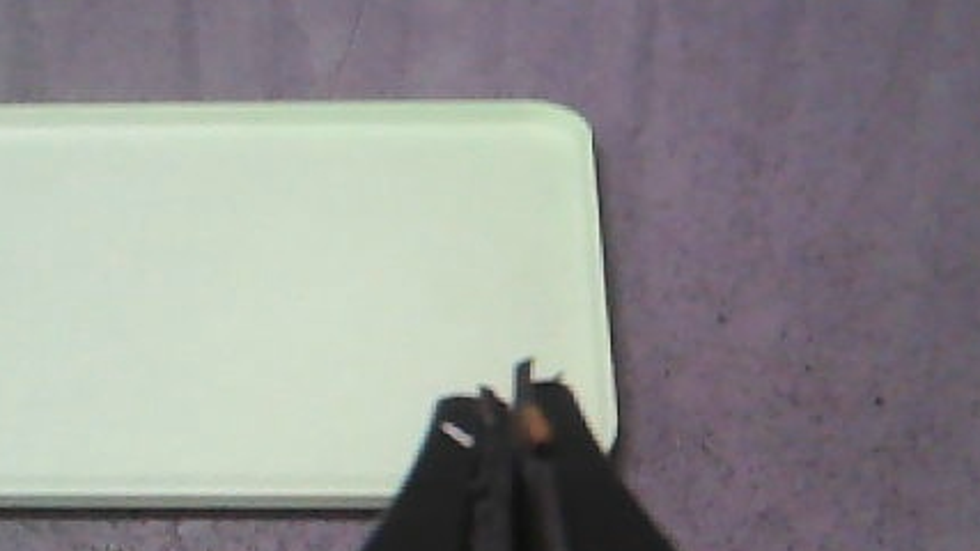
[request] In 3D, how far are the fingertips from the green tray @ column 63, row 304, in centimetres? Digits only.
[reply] 38
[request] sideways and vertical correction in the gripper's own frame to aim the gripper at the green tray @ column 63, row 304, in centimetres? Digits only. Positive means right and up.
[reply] (-17, -14)
